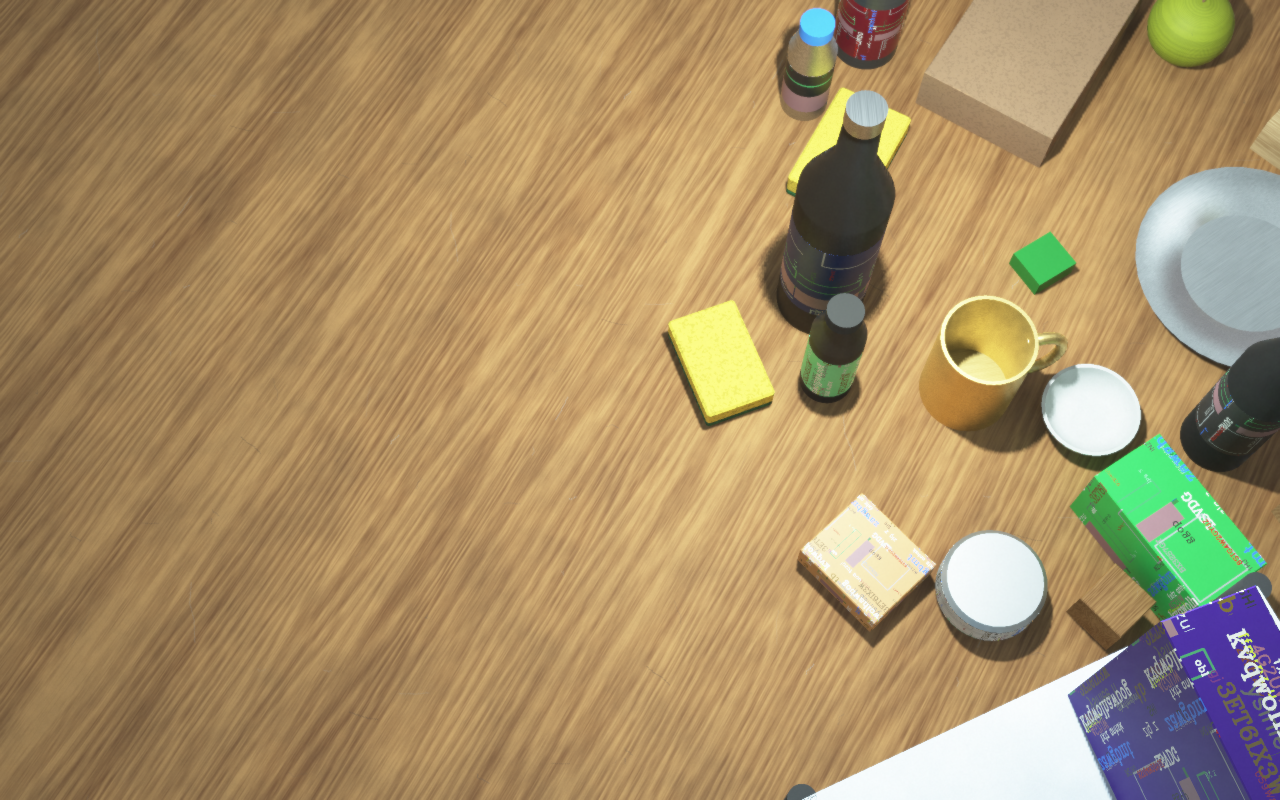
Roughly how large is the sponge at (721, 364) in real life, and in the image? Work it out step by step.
Real size ≈ 9.9 cm
Edges: (699, 311), (742, 414)
Apparent size = sqrt((742 - 699)^2 + (414 - 311)^2) = 112 px
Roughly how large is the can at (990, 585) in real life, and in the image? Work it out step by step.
Real size ≈ 9.0 cm
Edges: (952, 624), (1029, 546)
Apparent size = sqrt((1029 - 952)^2 + (624 - 546)^2) = 110 px
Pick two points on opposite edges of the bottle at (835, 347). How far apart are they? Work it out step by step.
Real size ≈ 4.5 cm
Edges: (808, 339), (861, 356)
Apparent size = sqrt((861 - 808)^2 + (356 - 339)^2) = 56 px
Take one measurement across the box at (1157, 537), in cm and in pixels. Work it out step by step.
Real size ≈ 9.3 cm
Edges: (1120, 567), (1210, 496)
Apparent size = sqrt((1210 - 1120)^2 + (567 - 496)^2) = 115 px
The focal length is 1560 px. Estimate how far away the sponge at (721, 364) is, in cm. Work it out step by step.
Distance = focal length * real size / apparent size = 1560 * 9.9 / 112 = 137.9 cm
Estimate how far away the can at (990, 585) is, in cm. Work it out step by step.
Distance = focal length * real size / apparent size = 1560 * 9.0 / 110 = 127.6 cm
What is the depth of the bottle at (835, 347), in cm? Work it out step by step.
Distance = focal length * real size / apparent size = 1560 * 4.5 / 56 = 125.4 cm
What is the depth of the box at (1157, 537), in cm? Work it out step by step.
Distance = focal length * real size / apparent size = 1560 * 9.3 / 115 = 126.2 cm
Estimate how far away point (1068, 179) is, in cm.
142.2
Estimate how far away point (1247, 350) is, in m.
1.203
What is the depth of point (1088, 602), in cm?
122.7
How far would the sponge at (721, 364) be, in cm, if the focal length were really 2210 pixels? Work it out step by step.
Distance = focal length * real size / apparent size = 2210 * 9.9 / 112 = 195.3 cm
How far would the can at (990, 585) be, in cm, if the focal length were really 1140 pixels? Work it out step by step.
Distance = focal length * real size / apparent size = 1140 * 9.0 / 110 = 93.3 cm
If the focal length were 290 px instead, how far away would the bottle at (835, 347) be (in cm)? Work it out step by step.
Distance = focal length * real size / apparent size = 290 * 4.5 / 56 = 23.3 cm
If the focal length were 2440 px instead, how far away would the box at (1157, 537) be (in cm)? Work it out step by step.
Distance = focal length * real size / apparent size = 2440 * 9.3 / 115 = 197.3 cm
